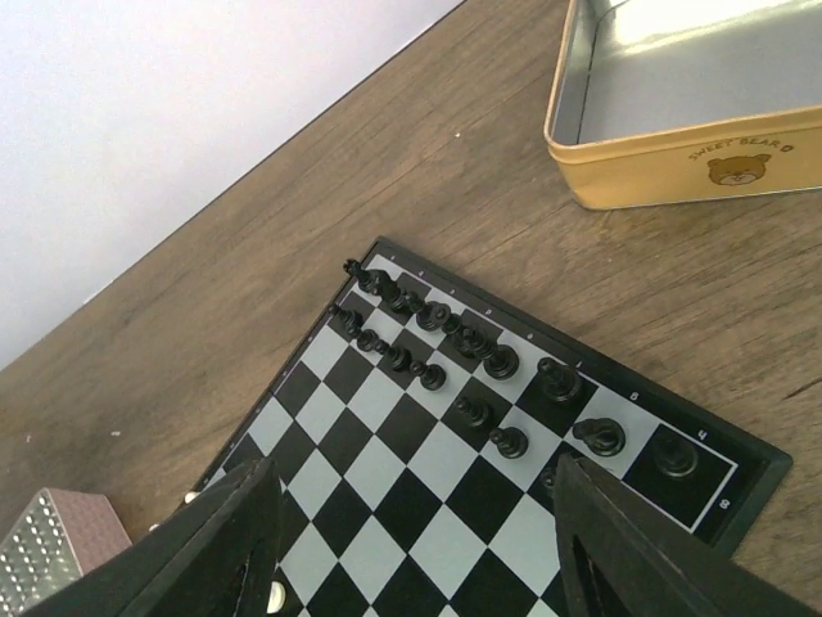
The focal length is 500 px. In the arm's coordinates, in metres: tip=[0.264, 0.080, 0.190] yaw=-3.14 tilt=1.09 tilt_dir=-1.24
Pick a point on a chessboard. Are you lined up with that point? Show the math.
Chessboard: at (418, 420)
Spot straight below the gripper: (624, 562)
Gap right in the image ≈ -0.096 m
Gap up in the image ≈ 0.077 m
Image right, in the arm's axes = (cos(yaw), sin(yaw)) = (cos(-3.14), sin(-3.14)) = (-1.000, -0.002)
Image up, in the arm's axes = (-sin(yaw), cos(yaw)) = (0.002, -1.000)
Move = gap right * image right + gap up * image up = -0.096 * (-1.000, -0.002) + 0.077 * (0.002, -1.000) = (0.096, -0.077) m
New position = tip + move = (0.264, 0.080) + (0.096, -0.077) = (0.360, 0.003) m
Length of the move = sqrt(0.096^2 + (-0.077)^2) = 0.123 m
Lined up (within 0.02 m)? 0.123 >= 0.02, so no
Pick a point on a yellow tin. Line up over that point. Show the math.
Yellow tin: at (686, 99)
Spot straight below the gripper: (624, 562)
Gap right in the image ≈ 0.091 m
Gap up in the image ≈ 0.256 m
Image right, in the arm's axes = (cos(yaw), sin(yaw)) = (cos(-3.14), sin(-3.14)) = (-1.000, -0.002)
Image up, in the arm's axes = (-sin(yaw), cos(yaw)) = (0.002, -1.000)
Move = gap right * image right + gap up * image up = 0.091 * (-1.000, -0.002) + 0.256 * (0.002, -1.000) = (-0.090, -0.256) m
New position = tip + move = (0.264, 0.080) + (-0.090, -0.256) = (0.174, -0.176) m
Length of the move = sqrt((-0.090)^2 + (-0.256)^2) = 0.271 m
Already lined up (within 0.02 m)? 0.271 >= 0.02, so no
